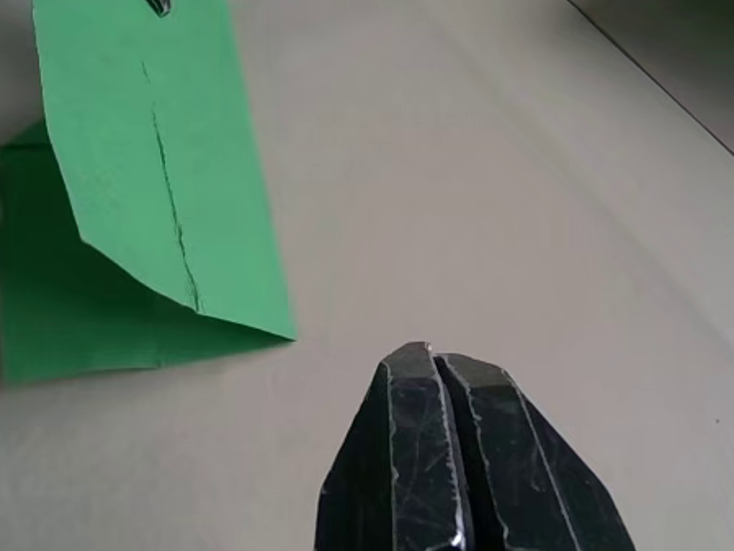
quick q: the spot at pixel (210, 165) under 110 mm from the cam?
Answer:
nope
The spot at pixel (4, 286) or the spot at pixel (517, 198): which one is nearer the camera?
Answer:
the spot at pixel (4, 286)
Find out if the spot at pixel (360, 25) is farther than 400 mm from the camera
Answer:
nope
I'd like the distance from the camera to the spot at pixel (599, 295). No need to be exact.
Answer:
173 mm
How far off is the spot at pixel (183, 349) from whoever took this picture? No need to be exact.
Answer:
159 mm
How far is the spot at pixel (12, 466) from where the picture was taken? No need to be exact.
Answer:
143 mm
